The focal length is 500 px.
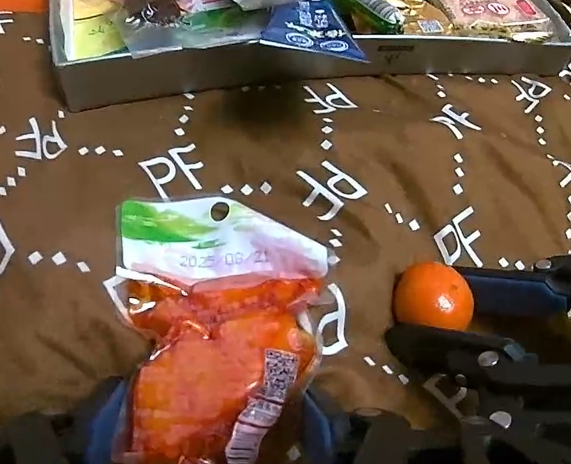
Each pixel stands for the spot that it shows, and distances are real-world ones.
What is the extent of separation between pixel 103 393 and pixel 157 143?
136 mm

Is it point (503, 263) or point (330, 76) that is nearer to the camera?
point (503, 263)

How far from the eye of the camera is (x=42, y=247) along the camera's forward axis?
14.9 cm

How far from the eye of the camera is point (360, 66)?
269 mm

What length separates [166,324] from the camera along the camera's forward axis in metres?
0.14

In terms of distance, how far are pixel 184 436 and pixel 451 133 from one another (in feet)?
0.64

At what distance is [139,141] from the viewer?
219mm

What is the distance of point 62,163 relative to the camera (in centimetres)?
19.4

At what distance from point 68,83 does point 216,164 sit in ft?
0.28

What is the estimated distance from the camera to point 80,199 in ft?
0.57

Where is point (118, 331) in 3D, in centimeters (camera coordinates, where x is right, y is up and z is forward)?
(-4.9, -2.9, 13.6)

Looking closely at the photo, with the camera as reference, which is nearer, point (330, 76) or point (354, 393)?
point (354, 393)

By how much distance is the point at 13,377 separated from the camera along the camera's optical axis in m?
0.12

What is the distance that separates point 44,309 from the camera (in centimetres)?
13.2

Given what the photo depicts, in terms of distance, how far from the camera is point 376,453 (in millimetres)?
81

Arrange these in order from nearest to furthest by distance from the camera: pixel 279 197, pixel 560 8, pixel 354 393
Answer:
1. pixel 354 393
2. pixel 279 197
3. pixel 560 8

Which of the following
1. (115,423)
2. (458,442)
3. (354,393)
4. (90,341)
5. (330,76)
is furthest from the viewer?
(330,76)

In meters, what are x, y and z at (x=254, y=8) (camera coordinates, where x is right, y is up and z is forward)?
(-0.012, 0.109, 0.222)

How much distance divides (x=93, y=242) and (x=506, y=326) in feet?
0.56

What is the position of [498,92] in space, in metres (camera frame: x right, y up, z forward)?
(0.140, 0.090, 0.288)

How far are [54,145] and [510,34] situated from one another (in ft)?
0.91

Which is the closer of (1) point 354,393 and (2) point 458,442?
(2) point 458,442

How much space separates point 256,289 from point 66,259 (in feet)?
0.20
